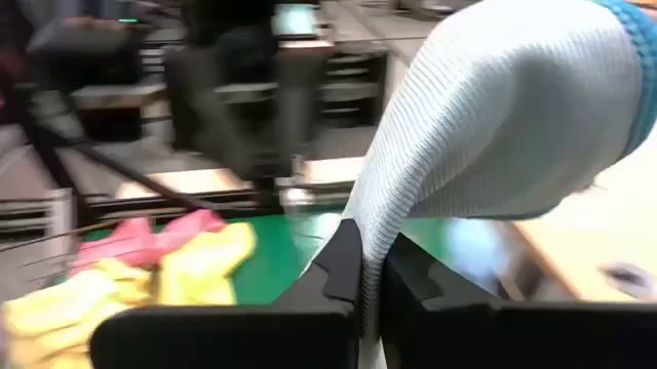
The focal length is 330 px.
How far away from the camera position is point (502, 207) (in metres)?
0.11

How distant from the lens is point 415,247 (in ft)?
0.27

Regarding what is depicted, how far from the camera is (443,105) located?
8.0 centimetres

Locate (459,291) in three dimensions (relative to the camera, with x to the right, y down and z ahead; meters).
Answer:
(0.024, 0.020, 0.061)

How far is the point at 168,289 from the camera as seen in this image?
20.50 inches

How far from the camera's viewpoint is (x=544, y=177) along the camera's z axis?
0.11 m

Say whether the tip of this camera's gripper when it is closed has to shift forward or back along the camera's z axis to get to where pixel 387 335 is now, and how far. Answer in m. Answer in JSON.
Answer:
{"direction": "back", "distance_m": 0.028}

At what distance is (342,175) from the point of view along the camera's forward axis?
31.99 inches

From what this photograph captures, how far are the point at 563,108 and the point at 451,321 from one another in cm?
7.8

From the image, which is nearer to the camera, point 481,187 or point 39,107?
point 481,187

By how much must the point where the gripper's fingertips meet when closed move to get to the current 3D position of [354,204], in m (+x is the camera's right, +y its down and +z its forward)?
(-0.002, -0.012, -0.002)

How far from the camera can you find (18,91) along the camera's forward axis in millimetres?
505

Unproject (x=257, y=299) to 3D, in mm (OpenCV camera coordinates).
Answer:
(-118, 192, 553)

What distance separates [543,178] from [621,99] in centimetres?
2.9

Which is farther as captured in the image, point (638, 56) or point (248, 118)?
point (248, 118)

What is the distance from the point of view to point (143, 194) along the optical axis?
0.74 meters

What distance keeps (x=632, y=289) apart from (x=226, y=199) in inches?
30.11

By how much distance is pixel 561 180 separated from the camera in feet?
0.36

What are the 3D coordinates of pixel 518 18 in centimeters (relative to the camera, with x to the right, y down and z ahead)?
(5.1, -4.4, 8.8)

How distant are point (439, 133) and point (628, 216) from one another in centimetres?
83.6

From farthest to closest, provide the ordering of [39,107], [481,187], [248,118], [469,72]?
[39,107] → [248,118] → [481,187] → [469,72]

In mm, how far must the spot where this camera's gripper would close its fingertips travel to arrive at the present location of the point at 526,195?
58

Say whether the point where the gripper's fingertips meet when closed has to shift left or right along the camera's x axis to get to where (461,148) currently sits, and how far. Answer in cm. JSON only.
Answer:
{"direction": "right", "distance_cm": 2.5}

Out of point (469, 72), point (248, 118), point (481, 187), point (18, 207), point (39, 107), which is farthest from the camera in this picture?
point (18, 207)

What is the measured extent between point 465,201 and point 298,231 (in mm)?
592

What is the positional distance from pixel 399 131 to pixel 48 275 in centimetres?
72.4

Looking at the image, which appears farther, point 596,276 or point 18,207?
point 18,207
